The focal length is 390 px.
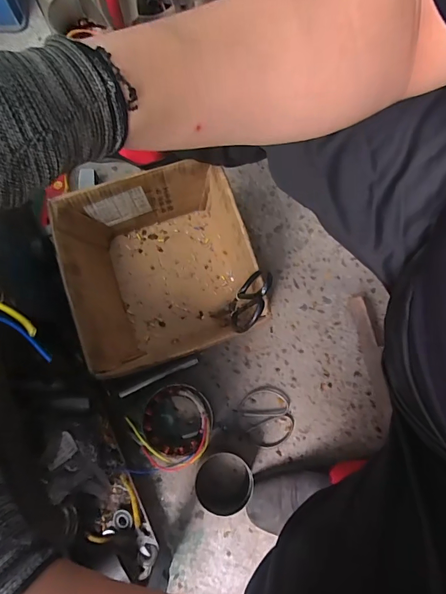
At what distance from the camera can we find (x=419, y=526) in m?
0.301

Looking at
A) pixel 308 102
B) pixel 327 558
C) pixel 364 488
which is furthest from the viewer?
pixel 364 488

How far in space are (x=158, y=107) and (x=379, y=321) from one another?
658 mm

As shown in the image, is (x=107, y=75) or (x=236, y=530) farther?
(x=236, y=530)

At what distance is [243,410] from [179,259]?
30.7 cm

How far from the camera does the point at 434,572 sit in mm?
272

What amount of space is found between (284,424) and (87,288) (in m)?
0.415

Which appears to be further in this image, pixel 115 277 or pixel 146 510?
pixel 115 277

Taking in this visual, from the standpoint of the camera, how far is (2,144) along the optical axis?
15.3 cm

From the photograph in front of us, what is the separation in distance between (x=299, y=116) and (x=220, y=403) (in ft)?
1.794

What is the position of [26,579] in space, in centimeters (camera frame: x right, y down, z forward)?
(-8.2, 11.8, 16.4)

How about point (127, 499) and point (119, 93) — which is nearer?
point (119, 93)

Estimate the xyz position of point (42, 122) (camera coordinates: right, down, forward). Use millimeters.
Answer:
(-77, -74, 167)

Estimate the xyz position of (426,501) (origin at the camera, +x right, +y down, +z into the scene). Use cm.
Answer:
(16.2, 16.3, 31.2)

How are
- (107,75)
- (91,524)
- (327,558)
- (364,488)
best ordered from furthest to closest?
(91,524) → (364,488) → (327,558) → (107,75)

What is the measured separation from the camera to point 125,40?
0.622 ft

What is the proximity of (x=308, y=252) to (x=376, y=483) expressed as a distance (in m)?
0.514

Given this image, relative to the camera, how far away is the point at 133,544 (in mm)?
642

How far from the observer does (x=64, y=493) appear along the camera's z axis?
553mm

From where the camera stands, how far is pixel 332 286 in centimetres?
76.3

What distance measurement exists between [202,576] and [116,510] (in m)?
0.180

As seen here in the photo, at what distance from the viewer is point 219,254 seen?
2.505 feet

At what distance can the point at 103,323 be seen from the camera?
64.0cm
